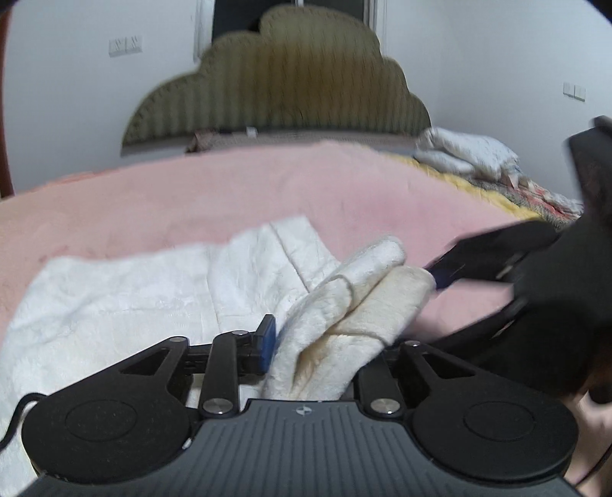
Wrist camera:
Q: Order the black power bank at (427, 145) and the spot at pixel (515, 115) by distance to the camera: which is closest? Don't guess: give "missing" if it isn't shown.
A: missing
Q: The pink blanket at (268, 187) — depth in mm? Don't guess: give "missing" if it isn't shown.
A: Looks like 468mm.
